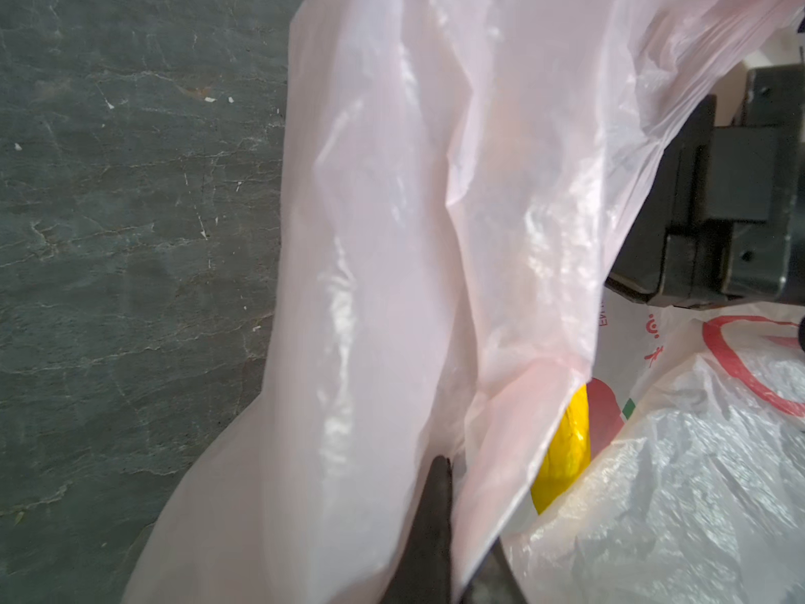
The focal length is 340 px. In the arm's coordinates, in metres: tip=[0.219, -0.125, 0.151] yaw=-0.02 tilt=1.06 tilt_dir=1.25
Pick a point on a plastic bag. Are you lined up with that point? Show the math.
Plastic bag: at (486, 114)
Spot straight below the gripper: (338, 486)
Gap right in the picture ≈ -0.025 m (as if seen from straight overhead; perspective puts the point's pixel right of the landing spot)
Gap up in the picture ≈ 0.053 m
Picture right, in the arm's axes = (cos(yaw), sin(yaw)) = (cos(-0.02), sin(-0.02)) = (1.000, -0.020)
Picture up, in the arm's axes = (-sin(yaw), cos(yaw)) = (0.020, 1.000)
Move = gap right * picture right + gap up * picture up = -0.025 * (1.000, -0.020) + 0.053 * (0.020, 1.000) = (-0.024, 0.053) m
Goal = tip + move = (0.219, -0.125) + (-0.024, 0.053) = (0.195, -0.072) m
Distance to move = sqrt((-0.024)^2 + 0.053^2) = 0.058 m
Lined up (within 0.02 m)? 0.058 >= 0.02, so no
